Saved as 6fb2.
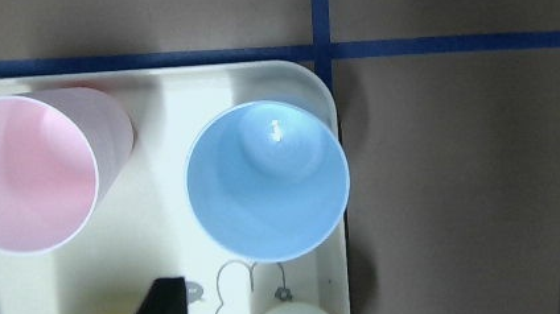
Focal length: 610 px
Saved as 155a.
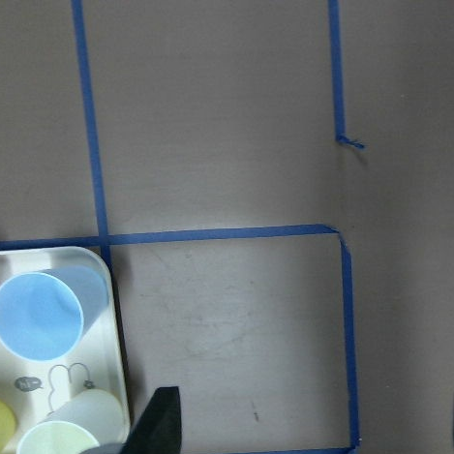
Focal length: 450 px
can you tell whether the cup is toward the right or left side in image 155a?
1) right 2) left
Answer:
2
